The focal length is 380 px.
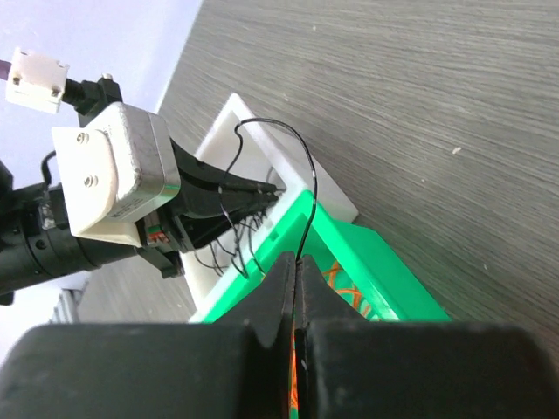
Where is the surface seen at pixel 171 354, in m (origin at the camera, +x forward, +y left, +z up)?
(0.032, 0.009, -0.012)

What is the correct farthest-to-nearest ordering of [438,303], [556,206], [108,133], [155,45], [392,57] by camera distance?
[155,45], [392,57], [438,303], [556,206], [108,133]

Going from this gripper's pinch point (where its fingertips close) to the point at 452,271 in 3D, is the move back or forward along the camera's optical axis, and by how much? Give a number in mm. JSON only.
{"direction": "forward", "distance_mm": 73}

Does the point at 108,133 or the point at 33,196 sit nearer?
the point at 108,133

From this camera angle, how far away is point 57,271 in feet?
0.763

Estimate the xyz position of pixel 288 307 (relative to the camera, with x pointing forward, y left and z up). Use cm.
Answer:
(8.8, -0.2, -2.3)

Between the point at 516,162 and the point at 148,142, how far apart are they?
197 mm

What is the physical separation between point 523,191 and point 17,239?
284mm

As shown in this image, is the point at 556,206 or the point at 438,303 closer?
the point at 556,206

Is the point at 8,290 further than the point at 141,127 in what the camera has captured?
Yes

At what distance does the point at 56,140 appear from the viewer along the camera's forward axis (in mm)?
171

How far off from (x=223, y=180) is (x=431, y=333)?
24.4 cm

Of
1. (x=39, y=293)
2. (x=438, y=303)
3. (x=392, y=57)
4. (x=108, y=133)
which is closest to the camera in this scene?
(x=108, y=133)

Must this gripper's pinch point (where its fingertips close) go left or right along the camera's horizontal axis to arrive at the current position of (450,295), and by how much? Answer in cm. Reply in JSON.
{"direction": "right", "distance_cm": 9.7}

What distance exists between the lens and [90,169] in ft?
0.524

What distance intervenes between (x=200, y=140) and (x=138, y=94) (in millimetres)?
256

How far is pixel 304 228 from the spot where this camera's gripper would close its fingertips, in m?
0.073

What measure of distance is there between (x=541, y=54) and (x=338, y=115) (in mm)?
149

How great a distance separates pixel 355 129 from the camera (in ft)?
0.986

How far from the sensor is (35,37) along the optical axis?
55.2cm

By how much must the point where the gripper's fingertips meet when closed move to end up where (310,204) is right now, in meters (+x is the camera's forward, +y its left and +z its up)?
(0.061, -0.012, 0.023)

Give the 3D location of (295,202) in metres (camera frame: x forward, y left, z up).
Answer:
(0.220, -0.010, 0.004)

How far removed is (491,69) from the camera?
230 mm

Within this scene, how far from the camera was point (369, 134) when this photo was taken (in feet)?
0.951

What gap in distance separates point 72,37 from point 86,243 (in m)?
0.483

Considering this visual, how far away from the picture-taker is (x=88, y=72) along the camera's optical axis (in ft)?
1.990

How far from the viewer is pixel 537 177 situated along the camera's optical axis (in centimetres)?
19.9
